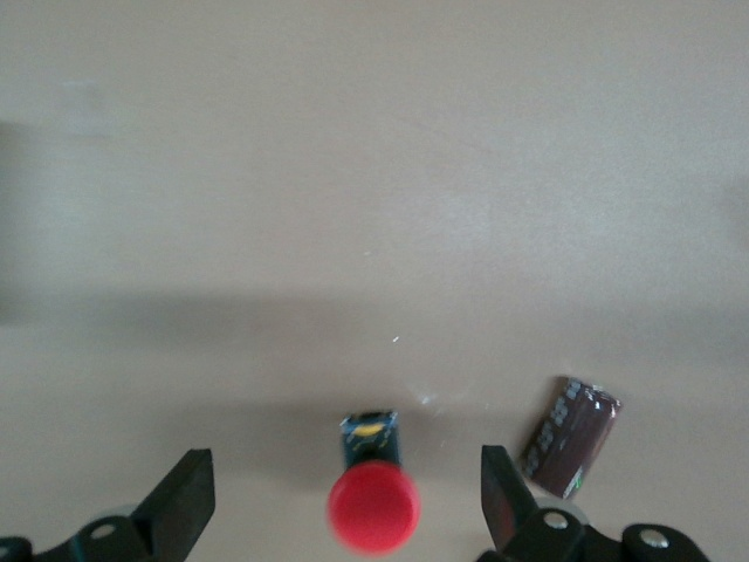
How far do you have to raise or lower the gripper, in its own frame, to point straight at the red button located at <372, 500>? down 3 centimetres
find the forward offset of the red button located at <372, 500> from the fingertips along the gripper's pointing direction ~2 centimetres
